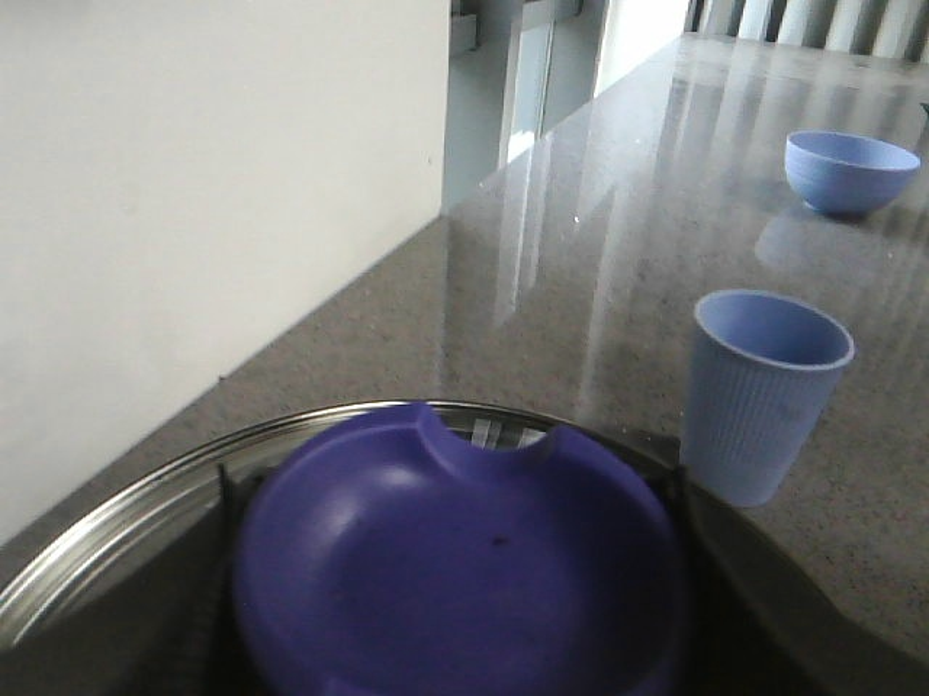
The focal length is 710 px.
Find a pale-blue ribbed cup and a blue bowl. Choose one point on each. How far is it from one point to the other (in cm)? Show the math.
Pale-blue ribbed cup: at (746, 332), depth ≈ 43.1 cm
Blue bowl: at (414, 558), depth ≈ 9.6 cm
Difference across the image ≈ 17.7 cm
Depth difference = 43.1 - 9.6 = 33.5 cm
Distance = sqrt(difference across the image^2 + depth difference^2) = sqrt(17.7^2 + 33.5^2) = 37.9 cm
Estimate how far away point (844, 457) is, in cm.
47.0
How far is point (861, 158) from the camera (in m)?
0.887
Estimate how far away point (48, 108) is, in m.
0.323
